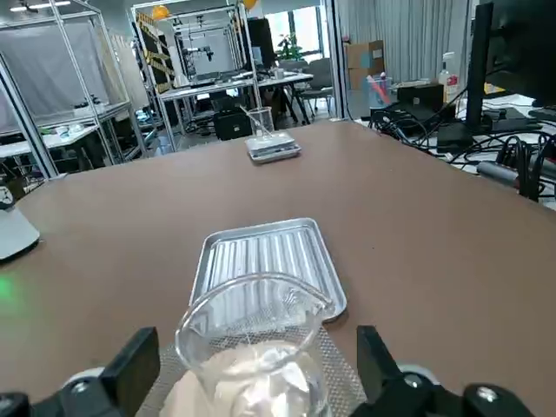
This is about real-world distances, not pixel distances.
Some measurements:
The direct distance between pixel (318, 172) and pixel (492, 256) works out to 0.474 m.
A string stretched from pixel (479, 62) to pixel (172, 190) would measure 0.938 m.
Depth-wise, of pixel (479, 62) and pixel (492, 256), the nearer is pixel (492, 256).
